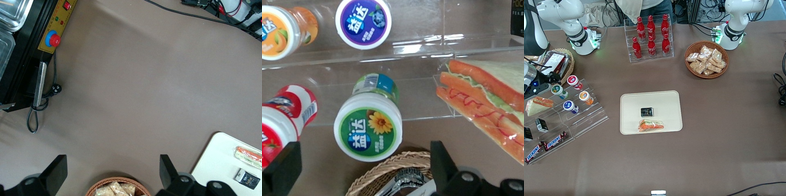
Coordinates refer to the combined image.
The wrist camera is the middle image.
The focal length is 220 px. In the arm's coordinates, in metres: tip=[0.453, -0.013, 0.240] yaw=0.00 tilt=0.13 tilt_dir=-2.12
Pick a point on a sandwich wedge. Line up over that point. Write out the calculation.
Sandwich wedge: at (502, 102)
Spot straight below the gripper: (371, 127)
Offset right in the image ≈ 0.103 m
Offset up in the image ≈ 0.019 m
Image right, in the arm's axes = (cos(yaw), sin(yaw)) = (cos(0.00), sin(0.00)) = (1.000, 0.000)
Image up, in the arm's axes = (-sin(yaw), cos(yaw)) = (0.000, 1.000)
Move = offset right · image right + offset up · image up = 0.103 · (1.000, 0.000) + 0.019 · (0.000, 1.000) = (0.103, 0.019) m
Goal = tip + move = (0.453, -0.013) + (0.103, 0.019) = (0.556, 0.006) m
Distance to move = √(0.103² + 0.019²) = 0.105 m
Already lined up (within 0.02 m)? 0.105 ≥ 0.02, so no
